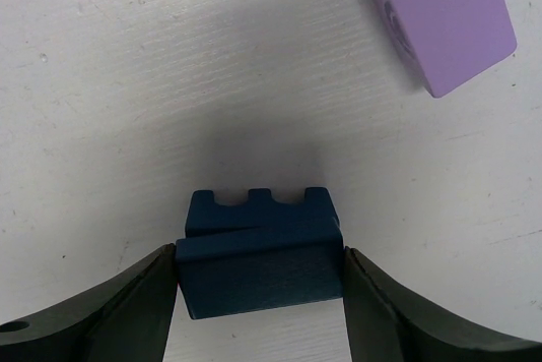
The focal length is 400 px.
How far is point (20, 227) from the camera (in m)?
0.17
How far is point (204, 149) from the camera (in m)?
0.16
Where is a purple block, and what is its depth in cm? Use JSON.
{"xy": [444, 13], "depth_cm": 12.0}
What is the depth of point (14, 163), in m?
0.16
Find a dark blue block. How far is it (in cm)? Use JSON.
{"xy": [209, 218], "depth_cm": 15.6}
